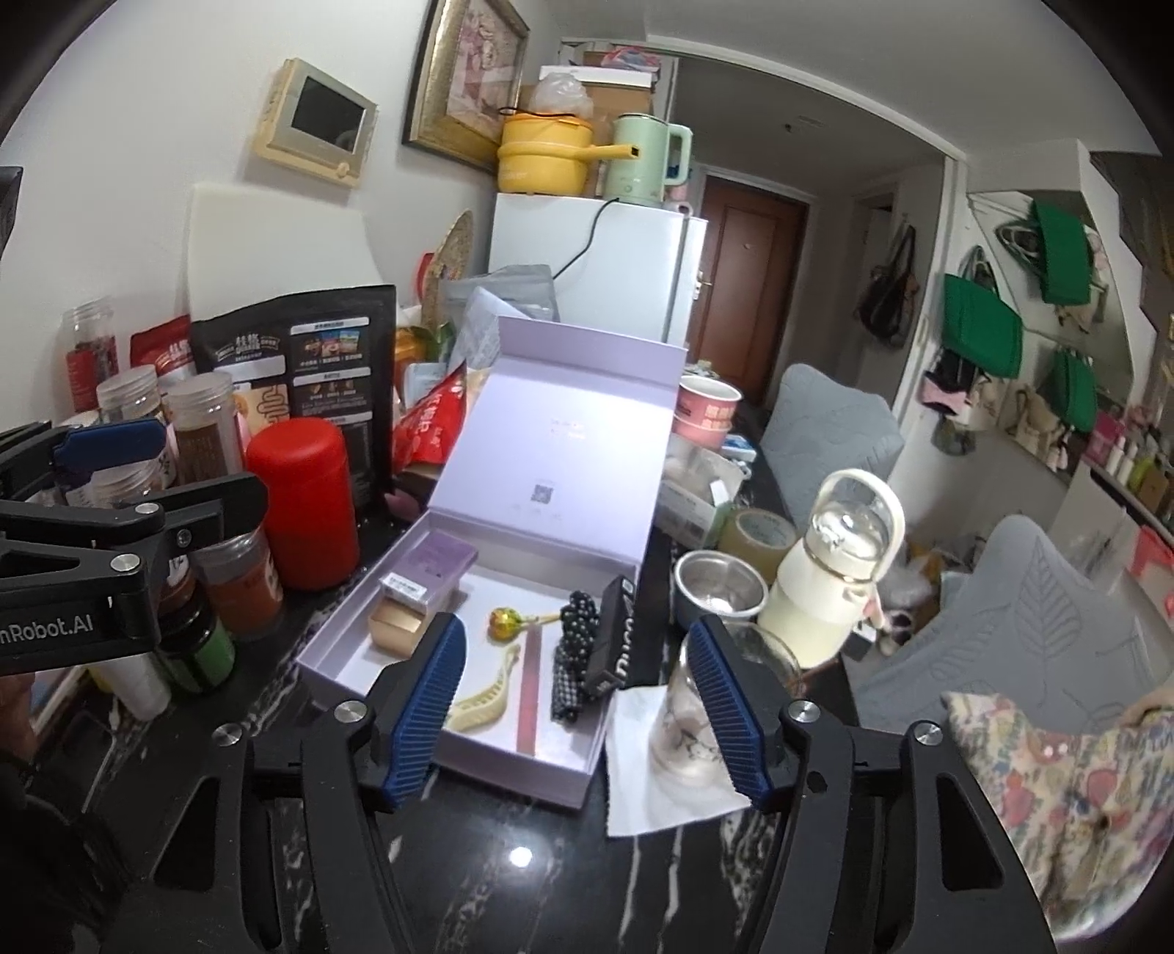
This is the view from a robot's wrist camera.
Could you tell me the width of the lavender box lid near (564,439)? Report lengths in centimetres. 21.9
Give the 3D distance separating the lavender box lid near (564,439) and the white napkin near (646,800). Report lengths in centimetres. 35.3
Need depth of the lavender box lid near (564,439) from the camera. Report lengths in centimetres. 47.7
